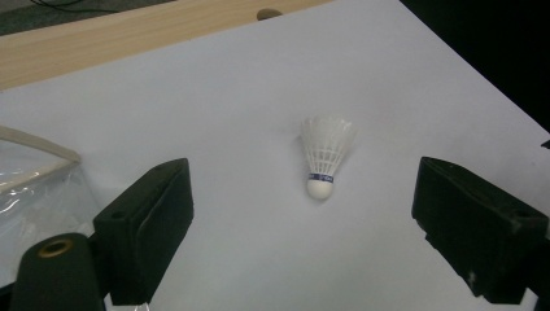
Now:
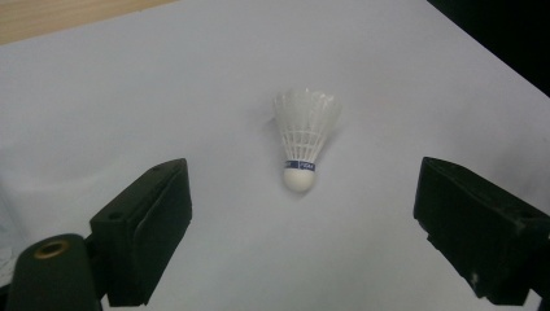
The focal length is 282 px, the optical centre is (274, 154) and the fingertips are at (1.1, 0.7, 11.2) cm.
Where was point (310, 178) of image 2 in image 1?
[329, 188]
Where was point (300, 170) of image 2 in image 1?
[321, 181]
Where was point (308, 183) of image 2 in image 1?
[327, 192]
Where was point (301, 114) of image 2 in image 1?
[324, 136]
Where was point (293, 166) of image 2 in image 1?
[316, 178]
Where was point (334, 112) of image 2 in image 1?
[351, 134]
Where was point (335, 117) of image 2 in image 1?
[351, 138]
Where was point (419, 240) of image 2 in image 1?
[419, 242]
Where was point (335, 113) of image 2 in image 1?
[352, 135]
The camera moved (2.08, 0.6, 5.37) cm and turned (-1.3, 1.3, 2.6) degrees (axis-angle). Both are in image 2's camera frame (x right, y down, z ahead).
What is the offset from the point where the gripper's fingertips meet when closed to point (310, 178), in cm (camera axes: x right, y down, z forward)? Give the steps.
In image 1: (329, 188)
Lens distortion: small
Corrected for the turn = (329, 188) rotated by (1.3, -1.3, -2.6) degrees = (324, 179)
Disparity in x = 324 - 310 = 14 px
Pixels from centre = 324 - 274 = 50 px
Depth = (focal length × move right - pixels from centre × move ahead) / disparity = (282 × 2.08 - 50 × 5.37) / 14 = (586.56 - 268.5) / 14 = 318.06 / 14 = 22.7 cm
Right of the camera = (x - centre x) × depth / focal length = (310 - 274) × 22.7 / 282 = 2.9 cm
Down from the camera = (y - centre y) × depth / focal length = (178 - 154) × 22.7 / 282 = 1.9 cm
Offset = (right, down, depth) - fingertips = (2.9, 1.9, 22.7) - (1.1, 0.7, 11.2) = (1.8, 1.2, 11.5) cm
Is that point where the fingertips would close? no
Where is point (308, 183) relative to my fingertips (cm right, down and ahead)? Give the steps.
In image 1: (327, 192)
Lens distortion: small
Corrected for the turn = (327, 192) rotated by (1.3, -1.3, -2.6) degrees = (322, 183)
Disparity in x = 322 - 308 = 14 px
Pixels from centre = 322 - 274 = 48 px
Depth = (focal length × move right - pixels from centre × move ahead) / disparity = (282 × 2.08 - 48 × 5.37) / 14 = (586.56 - 257.76) / 14 = 328.8 / 14 = 23.5 cm
Right of the camera = (x - centre x) × depth / focal length = (308 - 274) × 23.5 / 282 = 2.8 cm
Down from the camera = (y - centre y) × depth / focal length = (183 - 154) × 23.5 / 282 = 2.4 cm
Offset = (right, down, depth) - fingertips = (2.8, 2.4, 23.5) - (1.1, 0.7, 11.2) = (1.7, 1.7, 12.3) cm
Is that point where the fingertips would close? no
